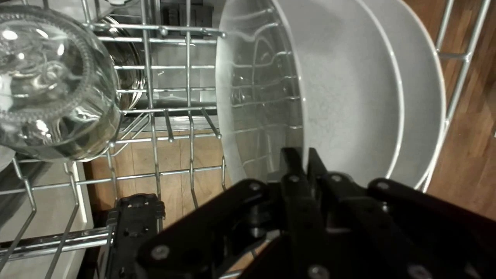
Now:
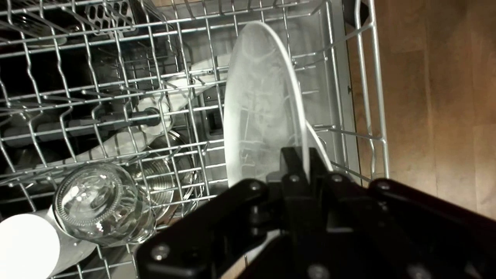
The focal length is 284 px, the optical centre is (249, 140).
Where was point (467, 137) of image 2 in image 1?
hidden
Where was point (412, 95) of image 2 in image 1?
hidden
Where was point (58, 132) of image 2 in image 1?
out of view
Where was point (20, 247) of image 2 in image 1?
out of view
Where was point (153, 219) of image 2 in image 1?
[118, 130]
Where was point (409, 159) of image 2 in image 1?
hidden
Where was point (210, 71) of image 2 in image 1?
out of view
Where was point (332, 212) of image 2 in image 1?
on the gripper
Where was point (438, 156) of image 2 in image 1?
hidden
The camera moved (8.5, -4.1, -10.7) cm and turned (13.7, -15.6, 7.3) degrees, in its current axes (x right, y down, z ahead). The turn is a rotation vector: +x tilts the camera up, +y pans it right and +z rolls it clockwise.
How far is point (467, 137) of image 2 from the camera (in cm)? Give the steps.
In image 1: hidden, so can't triangulate
Depth by eye ≈ 106.0 cm
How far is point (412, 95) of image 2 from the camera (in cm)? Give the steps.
In image 1: hidden, so can't triangulate
Depth by eye ≈ 104.0 cm
